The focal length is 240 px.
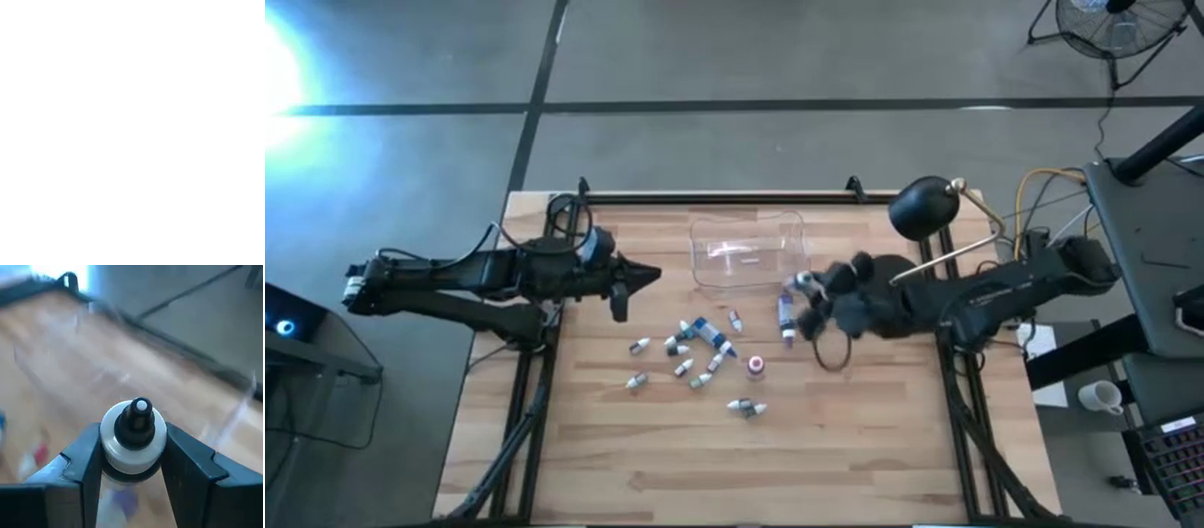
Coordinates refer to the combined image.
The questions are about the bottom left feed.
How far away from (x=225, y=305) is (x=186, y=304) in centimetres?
38.6

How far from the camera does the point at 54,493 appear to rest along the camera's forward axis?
3.9 cm

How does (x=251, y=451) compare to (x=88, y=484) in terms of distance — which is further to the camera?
(x=251, y=451)

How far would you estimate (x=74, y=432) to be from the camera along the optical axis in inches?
13.09

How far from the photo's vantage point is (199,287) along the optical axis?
2.745m

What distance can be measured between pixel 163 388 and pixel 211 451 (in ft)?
1.077

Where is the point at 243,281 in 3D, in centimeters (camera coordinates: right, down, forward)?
(131.5, -134.7, 287.7)

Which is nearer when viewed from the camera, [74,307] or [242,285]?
[74,307]

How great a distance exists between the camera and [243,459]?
32.5 cm

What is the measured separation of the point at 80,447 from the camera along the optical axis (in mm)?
78

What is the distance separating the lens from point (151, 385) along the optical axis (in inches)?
16.07

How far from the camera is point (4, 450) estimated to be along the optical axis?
11.96 inches

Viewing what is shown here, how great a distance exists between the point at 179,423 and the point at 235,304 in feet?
8.303

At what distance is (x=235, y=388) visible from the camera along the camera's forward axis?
0.412m

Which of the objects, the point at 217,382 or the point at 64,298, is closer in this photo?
the point at 217,382

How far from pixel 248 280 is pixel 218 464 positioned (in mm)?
3396

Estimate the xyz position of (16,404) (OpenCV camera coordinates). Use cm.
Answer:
(-17.9, 1.2, 35.8)
